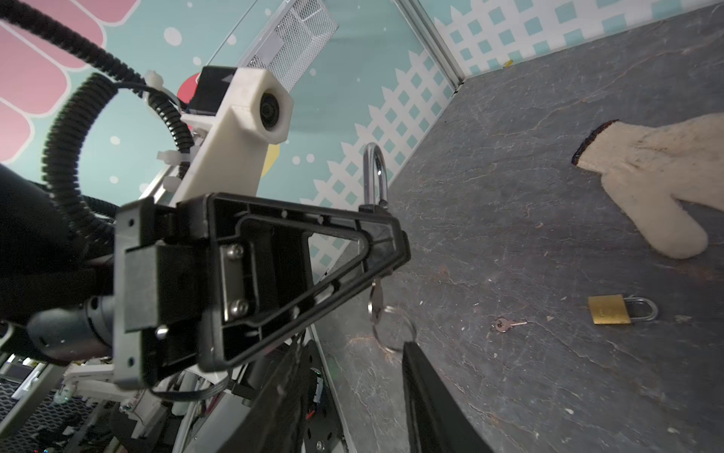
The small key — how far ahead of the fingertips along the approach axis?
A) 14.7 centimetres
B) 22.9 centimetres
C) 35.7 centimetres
A) 14.7 centimetres
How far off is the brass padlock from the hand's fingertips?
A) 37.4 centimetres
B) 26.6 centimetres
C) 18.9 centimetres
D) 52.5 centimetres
B) 26.6 centimetres
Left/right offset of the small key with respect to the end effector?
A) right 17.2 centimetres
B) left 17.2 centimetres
A) right 17.2 centimetres
